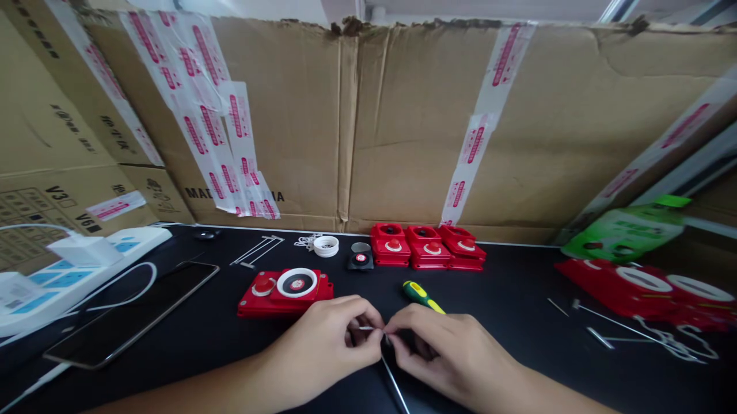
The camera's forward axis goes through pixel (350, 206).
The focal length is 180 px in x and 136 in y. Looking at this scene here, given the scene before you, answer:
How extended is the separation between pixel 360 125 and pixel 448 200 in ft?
0.94

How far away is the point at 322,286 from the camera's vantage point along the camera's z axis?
0.28 meters

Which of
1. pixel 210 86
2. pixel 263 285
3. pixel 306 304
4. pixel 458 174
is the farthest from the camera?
pixel 458 174

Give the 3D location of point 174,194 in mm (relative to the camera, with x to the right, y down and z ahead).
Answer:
(-402, -36, 410)

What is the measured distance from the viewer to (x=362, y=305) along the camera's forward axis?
21.0cm

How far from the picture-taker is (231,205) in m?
0.44

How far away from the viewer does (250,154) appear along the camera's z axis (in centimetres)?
35.7

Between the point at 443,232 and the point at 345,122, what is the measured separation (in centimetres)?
36.6

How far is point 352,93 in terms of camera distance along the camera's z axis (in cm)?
29.5

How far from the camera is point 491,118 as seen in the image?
0.31 meters

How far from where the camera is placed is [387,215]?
447mm

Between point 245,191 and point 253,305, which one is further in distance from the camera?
point 245,191

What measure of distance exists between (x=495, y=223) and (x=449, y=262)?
213 millimetres

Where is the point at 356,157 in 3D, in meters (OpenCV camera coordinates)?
(0.011, -0.133, 0.364)

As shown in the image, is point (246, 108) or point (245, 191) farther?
point (245, 191)

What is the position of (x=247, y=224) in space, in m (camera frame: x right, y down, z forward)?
(-0.273, 0.062, 0.474)

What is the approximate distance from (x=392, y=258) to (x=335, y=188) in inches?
9.09

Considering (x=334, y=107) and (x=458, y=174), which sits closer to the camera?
(x=334, y=107)

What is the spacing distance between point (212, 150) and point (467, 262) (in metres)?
0.59

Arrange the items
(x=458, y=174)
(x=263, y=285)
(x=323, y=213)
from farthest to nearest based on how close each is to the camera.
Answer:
(x=323, y=213)
(x=458, y=174)
(x=263, y=285)

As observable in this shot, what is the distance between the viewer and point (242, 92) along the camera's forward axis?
292mm

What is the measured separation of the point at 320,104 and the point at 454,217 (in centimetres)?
42.5

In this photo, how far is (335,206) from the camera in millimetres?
432
